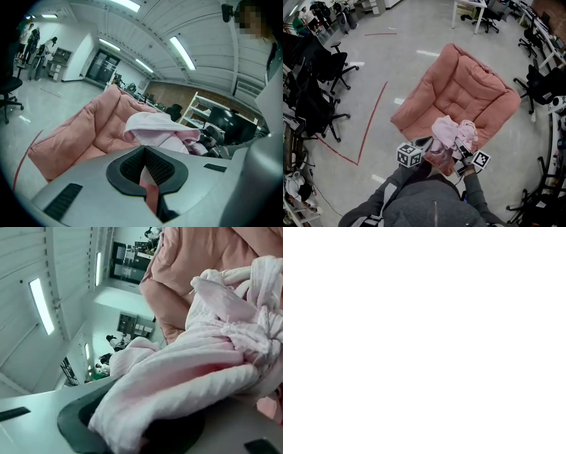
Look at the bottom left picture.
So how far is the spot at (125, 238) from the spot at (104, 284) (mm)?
2154
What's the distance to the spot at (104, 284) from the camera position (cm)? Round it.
444
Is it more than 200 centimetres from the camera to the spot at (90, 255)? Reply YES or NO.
YES.
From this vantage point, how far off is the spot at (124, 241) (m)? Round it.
3.52
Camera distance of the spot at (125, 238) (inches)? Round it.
135
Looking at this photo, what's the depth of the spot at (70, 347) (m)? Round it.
3.52
